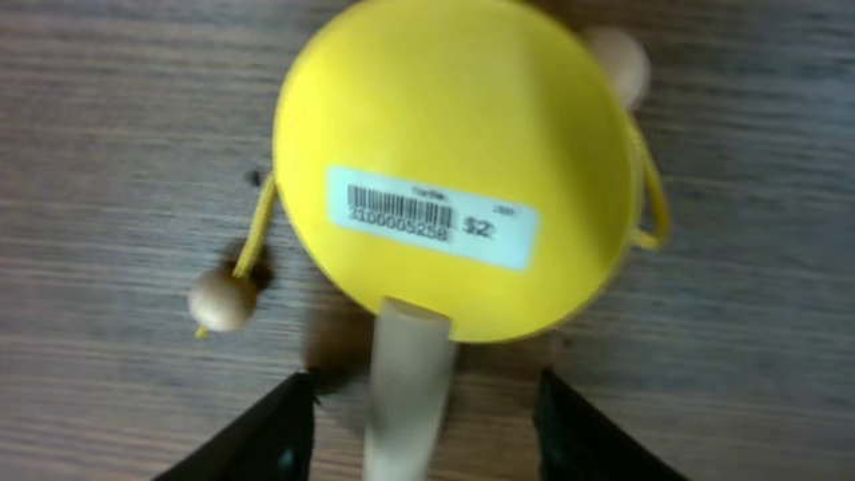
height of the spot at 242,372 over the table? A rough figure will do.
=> 0 cm.
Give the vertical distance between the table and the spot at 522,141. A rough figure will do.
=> 2 cm.
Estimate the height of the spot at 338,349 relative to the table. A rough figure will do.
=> 0 cm.
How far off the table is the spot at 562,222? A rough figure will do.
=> 2 cm.
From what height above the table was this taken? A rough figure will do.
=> 7 cm.
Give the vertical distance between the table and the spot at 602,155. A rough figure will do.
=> 2 cm.
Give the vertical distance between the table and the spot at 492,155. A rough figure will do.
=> 2 cm.
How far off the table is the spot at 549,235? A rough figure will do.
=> 2 cm.
